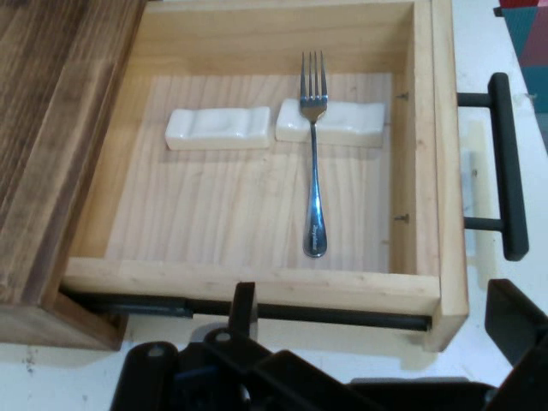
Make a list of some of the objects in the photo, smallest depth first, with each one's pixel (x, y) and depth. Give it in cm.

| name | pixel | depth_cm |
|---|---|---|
| wooden drawer | [153, 220] | 50.1 |
| silver metal fork | [312, 105] | 50.5 |

